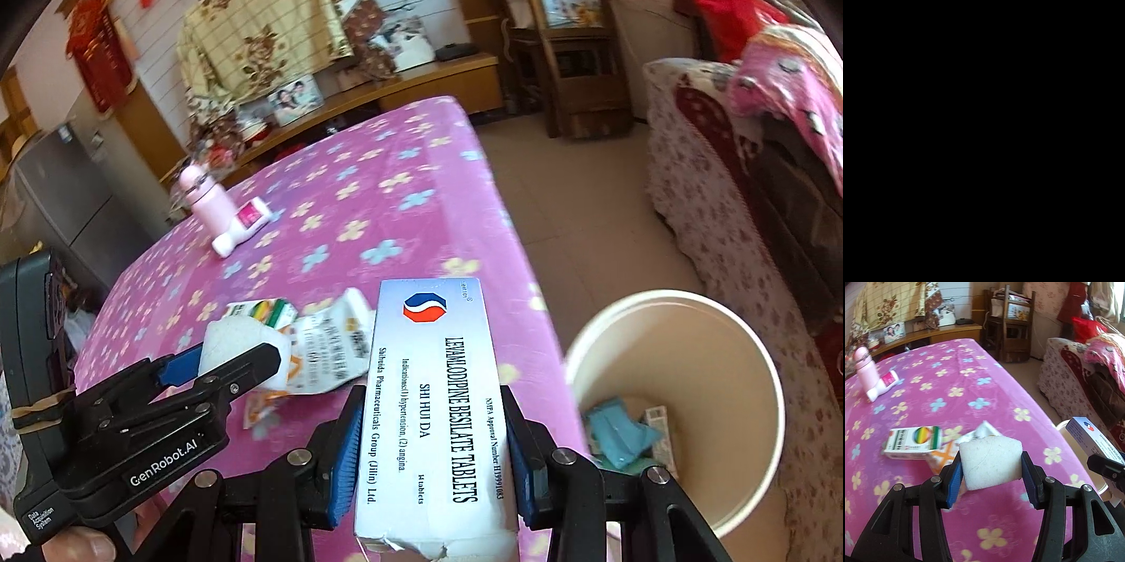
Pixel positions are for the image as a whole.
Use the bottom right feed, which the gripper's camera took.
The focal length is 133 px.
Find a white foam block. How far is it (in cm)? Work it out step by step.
Position in the image: (991, 462)
Edges: (988, 436), (997, 485)
Span in the image = √((997 - 988)² + (485 - 436)²) = 50 px
Physical span ≈ 4.1 cm
Distance from the camera = focal length · physical span / span in the image = 133 · 4.1 / 50 = 10.9 cm
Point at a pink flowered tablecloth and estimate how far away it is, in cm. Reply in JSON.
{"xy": [972, 394], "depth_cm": 30.9}
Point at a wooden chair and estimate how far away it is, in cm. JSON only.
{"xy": [1011, 325], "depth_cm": 111.5}
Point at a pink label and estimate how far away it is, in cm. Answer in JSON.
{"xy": [889, 378], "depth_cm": 28.5}
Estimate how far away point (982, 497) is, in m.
0.17
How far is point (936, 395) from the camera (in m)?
0.30
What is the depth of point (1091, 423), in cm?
14.2
